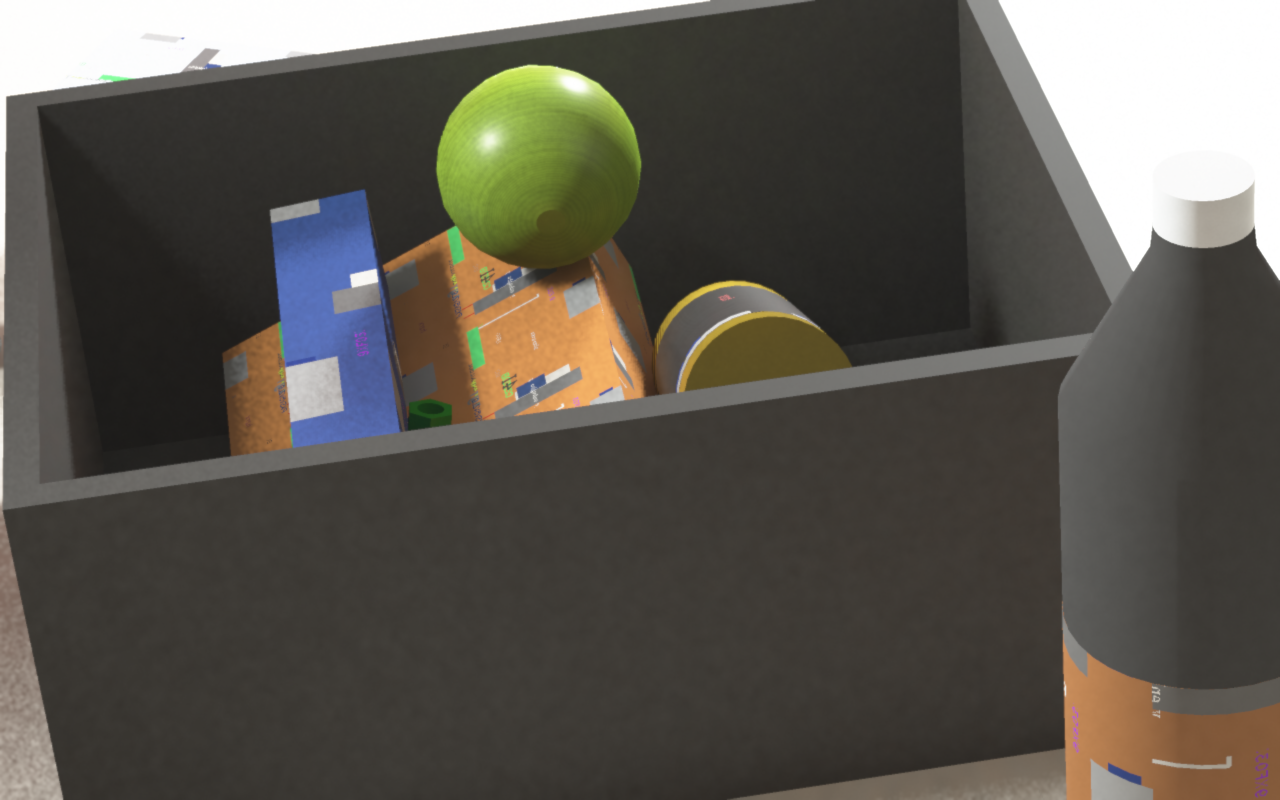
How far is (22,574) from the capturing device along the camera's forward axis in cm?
126.9

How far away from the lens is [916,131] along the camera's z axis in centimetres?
155.7

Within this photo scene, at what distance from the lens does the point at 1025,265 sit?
4.794ft

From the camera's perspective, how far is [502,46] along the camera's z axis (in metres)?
1.510

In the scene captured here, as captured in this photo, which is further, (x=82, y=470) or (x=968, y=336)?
(x=968, y=336)

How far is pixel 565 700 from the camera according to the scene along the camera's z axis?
4.360 feet

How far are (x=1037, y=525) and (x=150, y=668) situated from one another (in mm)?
314

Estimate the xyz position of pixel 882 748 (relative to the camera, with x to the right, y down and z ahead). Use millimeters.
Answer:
(88, 127, 1360)

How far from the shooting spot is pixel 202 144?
151.4 centimetres

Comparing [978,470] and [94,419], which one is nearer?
[978,470]

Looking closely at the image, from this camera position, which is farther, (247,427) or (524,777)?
(247,427)

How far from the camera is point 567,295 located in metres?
1.445

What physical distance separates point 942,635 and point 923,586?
0.024 m

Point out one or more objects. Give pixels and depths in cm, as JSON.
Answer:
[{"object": "box", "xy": [336, 322], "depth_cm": 140.8}]

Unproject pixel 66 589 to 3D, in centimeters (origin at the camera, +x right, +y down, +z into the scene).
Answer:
(-19.5, 6.5, 127.4)

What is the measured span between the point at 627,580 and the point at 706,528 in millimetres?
34

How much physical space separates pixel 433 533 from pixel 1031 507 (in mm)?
210

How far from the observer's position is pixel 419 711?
132.3 cm
